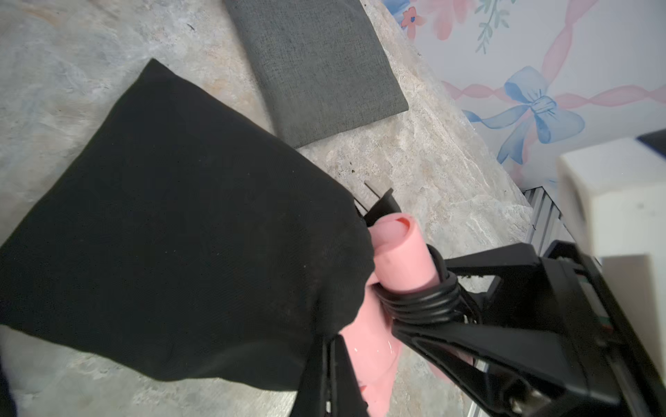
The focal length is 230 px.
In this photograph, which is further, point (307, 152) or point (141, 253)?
point (307, 152)

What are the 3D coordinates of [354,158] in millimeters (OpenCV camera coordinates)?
(35, -66, 309)

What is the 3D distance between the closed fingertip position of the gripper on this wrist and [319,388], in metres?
0.03

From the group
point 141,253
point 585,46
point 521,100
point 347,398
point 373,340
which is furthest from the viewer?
point 521,100

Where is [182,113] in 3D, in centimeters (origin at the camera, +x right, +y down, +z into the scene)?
(-12.8, -8.1, 20.4)

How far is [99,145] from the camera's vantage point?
7.38 inches

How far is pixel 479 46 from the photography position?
40.7 centimetres

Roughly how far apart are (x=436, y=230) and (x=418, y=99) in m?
0.20

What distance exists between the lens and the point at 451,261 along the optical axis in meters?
0.13

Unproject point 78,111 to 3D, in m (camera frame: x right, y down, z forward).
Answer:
(-0.213, -0.081, 0.199)

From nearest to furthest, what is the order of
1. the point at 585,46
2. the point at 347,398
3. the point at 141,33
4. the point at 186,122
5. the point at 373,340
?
the point at 347,398, the point at 373,340, the point at 186,122, the point at 141,33, the point at 585,46

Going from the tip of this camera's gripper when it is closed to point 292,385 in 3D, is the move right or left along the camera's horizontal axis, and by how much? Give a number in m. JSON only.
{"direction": "left", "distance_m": 0.026}

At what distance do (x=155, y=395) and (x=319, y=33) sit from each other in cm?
38.7

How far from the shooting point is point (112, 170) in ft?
0.60

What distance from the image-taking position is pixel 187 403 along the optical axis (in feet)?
0.63

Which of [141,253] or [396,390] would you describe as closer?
[141,253]

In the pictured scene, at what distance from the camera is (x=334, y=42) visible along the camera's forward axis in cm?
30.6

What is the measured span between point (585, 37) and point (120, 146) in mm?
574

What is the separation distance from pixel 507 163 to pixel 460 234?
0.873ft

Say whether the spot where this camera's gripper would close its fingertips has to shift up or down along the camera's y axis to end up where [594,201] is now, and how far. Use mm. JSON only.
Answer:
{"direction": "up", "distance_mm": 54}

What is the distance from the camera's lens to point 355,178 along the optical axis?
303 mm

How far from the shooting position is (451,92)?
0.49 m

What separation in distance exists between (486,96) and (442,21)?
15.4 centimetres

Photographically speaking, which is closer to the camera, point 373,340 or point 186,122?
point 373,340

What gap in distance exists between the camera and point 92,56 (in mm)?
211

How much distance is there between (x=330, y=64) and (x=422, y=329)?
30.0 centimetres

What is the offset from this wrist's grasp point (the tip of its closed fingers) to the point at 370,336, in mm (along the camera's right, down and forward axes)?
(23, 11, 29)
